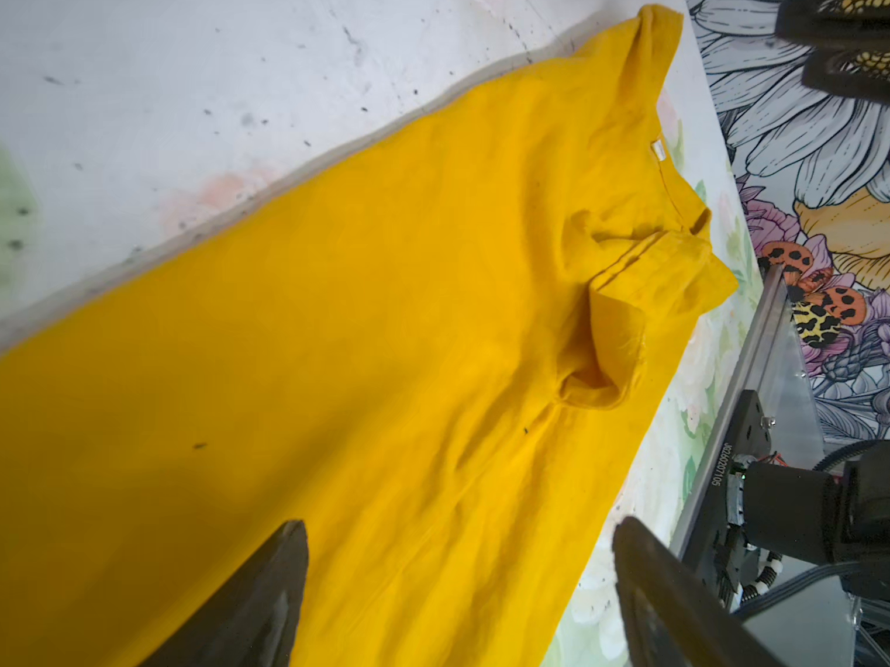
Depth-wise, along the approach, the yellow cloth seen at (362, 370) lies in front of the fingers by 2 inches.
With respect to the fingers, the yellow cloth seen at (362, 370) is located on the left.
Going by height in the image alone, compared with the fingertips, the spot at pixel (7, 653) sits lower.
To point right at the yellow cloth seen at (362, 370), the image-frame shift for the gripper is up.
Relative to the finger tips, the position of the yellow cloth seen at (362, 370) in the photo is higher.
